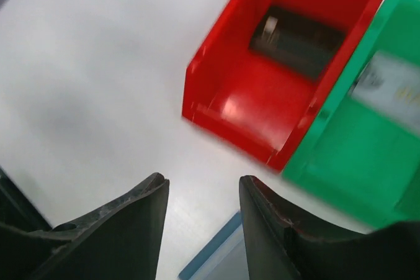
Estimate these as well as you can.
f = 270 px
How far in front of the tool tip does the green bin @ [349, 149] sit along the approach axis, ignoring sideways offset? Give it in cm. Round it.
9 centimetres
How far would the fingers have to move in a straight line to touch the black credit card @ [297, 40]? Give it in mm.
213 millimetres
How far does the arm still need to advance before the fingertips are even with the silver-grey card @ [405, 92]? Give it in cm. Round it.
13 centimetres
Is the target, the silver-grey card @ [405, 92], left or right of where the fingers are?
Right
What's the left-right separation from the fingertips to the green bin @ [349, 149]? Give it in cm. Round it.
Right: 15 centimetres
